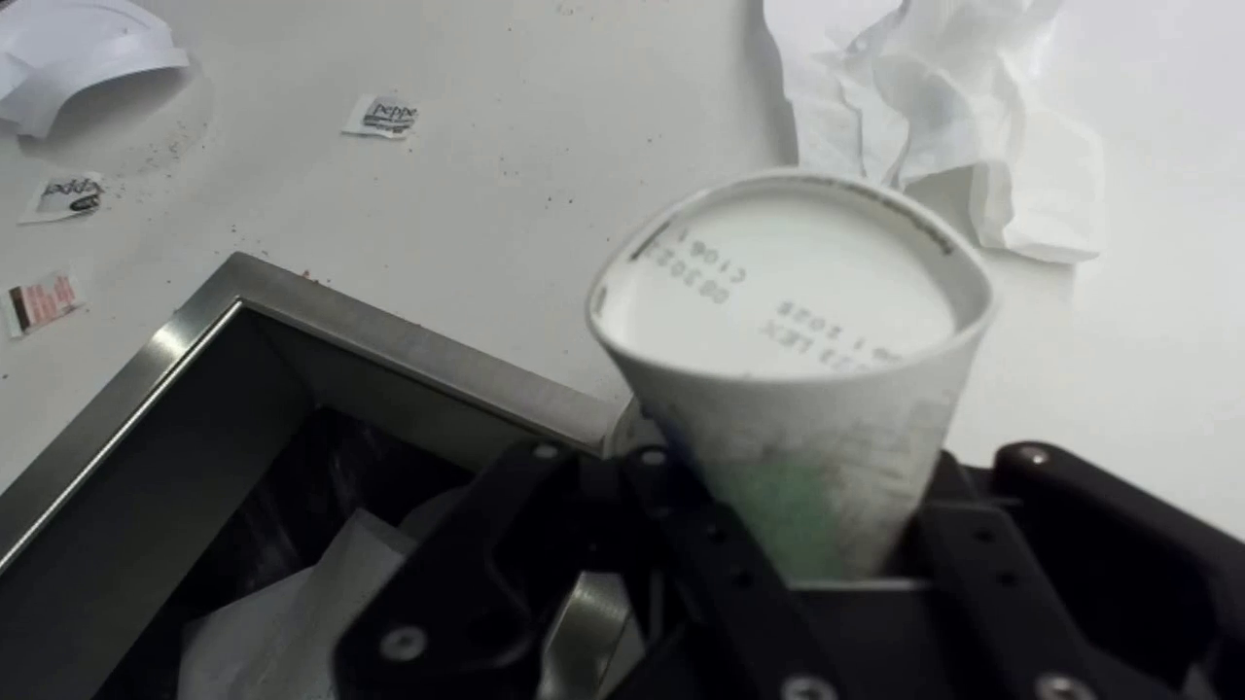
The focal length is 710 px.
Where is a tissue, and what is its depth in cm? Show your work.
Location: (914, 100)
Edge pixels: (796, 131), (1091, 131)
Apparent span = 1091 - 796 = 295 px
Physical span: about 11.4 cm
Distance from the camera = focal length * physical span / apparent span = 710 * 11.4 / 295 = 27.4 cm
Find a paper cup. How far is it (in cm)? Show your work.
Location: (793, 299)
Edge pixels: (690, 196), (931, 474)
Apparent span = sqrt((931 - 690)^2 + (474 - 196)^2) = 368 px
Physical span: about 6.5 cm
Distance from the camera = focal length * physical span / apparent span = 710 * 6.5 / 368 = 12.5 cm
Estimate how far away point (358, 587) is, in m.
0.356
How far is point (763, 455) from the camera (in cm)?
11.5
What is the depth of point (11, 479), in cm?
22.0
